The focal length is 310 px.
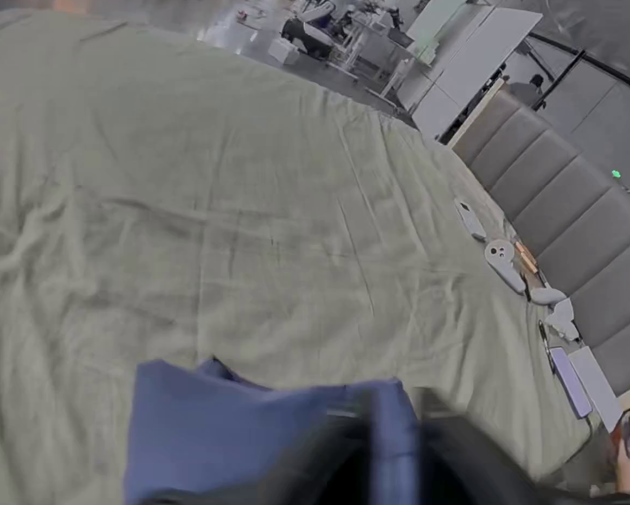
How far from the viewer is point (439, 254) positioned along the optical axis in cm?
52.4

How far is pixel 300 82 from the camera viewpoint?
33.98 inches

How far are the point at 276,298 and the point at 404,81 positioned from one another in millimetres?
4471

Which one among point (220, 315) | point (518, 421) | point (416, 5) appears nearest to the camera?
point (220, 315)

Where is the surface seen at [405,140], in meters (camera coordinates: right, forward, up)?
(0.279, 0.931, 0.368)

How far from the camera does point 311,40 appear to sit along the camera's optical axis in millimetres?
3338

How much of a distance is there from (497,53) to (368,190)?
108.12 inches

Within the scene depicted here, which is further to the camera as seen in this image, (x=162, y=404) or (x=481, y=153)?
(x=481, y=153)

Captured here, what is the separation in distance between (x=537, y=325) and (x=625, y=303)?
0.29m

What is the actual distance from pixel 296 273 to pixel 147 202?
189 millimetres

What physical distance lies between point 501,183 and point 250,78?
855 mm

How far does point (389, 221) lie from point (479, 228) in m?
0.30

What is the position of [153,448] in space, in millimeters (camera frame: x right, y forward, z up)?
(-92, 131, -99)

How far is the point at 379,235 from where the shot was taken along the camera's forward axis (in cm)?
47.9

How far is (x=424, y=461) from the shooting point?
65 mm

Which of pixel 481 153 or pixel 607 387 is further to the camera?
pixel 481 153

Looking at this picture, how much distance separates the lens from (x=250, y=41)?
2.95 metres

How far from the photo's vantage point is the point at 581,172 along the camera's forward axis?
633mm

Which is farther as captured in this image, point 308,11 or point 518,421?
point 308,11

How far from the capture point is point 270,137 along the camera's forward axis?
1.779 ft

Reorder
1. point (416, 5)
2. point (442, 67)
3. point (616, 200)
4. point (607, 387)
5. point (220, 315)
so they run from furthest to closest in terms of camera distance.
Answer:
point (416, 5) → point (442, 67) → point (616, 200) → point (607, 387) → point (220, 315)

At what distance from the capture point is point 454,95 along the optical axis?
261.5 cm

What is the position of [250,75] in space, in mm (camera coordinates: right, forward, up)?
(-191, 723, 450)
